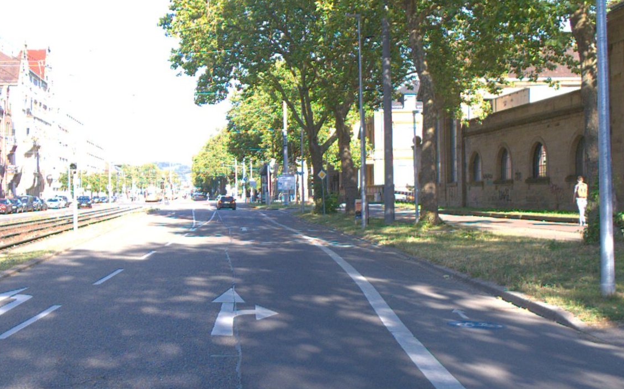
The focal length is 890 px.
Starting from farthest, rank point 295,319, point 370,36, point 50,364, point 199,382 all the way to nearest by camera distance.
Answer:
point 370,36 → point 295,319 → point 50,364 → point 199,382

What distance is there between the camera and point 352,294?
14.9 metres

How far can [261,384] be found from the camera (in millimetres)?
7596

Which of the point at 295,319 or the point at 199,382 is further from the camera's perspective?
the point at 295,319

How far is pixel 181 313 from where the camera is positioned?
39.8 feet

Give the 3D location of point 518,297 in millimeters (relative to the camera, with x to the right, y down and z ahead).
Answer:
(3198, 1523, 14082)

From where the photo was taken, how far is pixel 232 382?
7595mm

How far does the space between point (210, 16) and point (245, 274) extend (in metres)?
28.6

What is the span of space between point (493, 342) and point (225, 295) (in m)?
5.38

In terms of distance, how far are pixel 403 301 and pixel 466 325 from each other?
240 centimetres

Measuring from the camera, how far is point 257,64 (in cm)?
4778

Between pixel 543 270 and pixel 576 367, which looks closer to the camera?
pixel 576 367

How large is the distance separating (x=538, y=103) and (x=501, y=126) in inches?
229

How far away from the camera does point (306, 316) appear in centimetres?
1215

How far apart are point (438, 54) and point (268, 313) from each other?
36.9 m

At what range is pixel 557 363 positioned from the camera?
9.22m

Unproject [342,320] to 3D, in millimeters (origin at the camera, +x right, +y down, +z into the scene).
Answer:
(397, 1606, 11967)

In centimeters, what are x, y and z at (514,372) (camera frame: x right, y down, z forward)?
(189, 160, 853)

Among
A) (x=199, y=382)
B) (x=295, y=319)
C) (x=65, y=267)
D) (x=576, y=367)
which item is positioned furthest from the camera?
(x=65, y=267)

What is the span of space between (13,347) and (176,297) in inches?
195

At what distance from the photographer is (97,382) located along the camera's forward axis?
7493mm

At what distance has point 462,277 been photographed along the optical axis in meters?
17.7

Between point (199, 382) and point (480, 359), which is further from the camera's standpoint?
point (480, 359)
